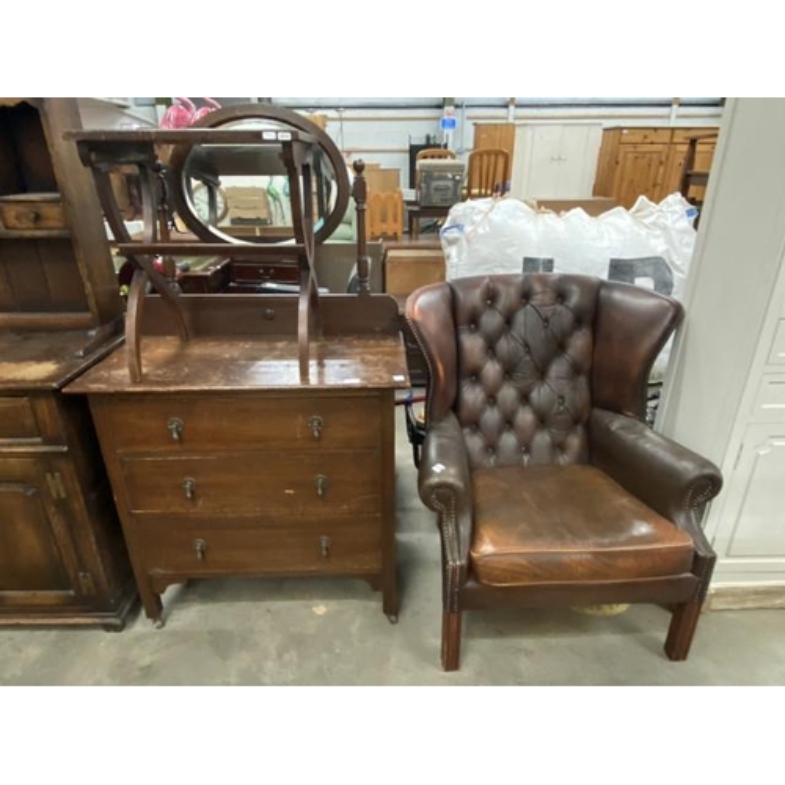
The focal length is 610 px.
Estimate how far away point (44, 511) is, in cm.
157.8
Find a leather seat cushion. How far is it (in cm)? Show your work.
Location: (567, 529)
Opposite edges: (474, 515), (691, 547)
Apparent size = sqrt((691 - 474)^2 + (547 - 515)^2) = 219 px
True size ≈ 53.3 cm
Distance = focal length * true size / apparent size = 610 * 53.3 / 219 = 148.5 cm
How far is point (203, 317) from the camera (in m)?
1.74
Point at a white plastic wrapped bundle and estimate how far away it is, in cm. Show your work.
Location: (570, 240)
Opposite edges: (441, 234), (693, 247)
Apparent size = sqrt((693 - 441)^2 + (247 - 234)^2) = 252 px
True size ≈ 98.6 cm
Distance = focal length * true size / apparent size = 610 * 98.6 / 252 = 238.7 cm
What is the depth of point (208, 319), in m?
1.75
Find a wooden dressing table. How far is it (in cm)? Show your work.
Location: (247, 388)
Opposite edges: (209, 120), (275, 572)
Apparent size = sqrt((275 - 209)^2 + (572 - 120)^2) = 457 px
True size ≈ 118.5 cm
Distance = focal length * true size / apparent size = 610 * 118.5 / 457 = 158.2 cm
